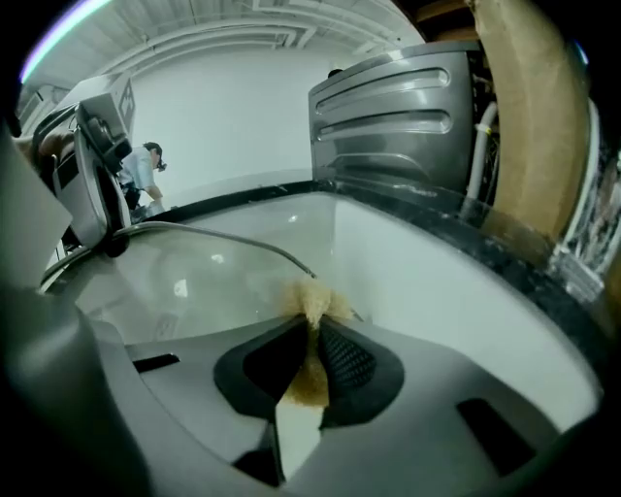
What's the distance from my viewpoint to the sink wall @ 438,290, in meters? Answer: 0.074 m.
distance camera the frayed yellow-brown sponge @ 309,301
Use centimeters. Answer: 11.2 cm.
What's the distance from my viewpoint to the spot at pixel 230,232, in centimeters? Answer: 14.1 cm.
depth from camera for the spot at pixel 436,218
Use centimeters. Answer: 6.4 cm.
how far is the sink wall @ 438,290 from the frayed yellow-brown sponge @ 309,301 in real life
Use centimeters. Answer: 9.2 cm.
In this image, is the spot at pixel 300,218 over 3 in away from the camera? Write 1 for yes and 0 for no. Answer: 1
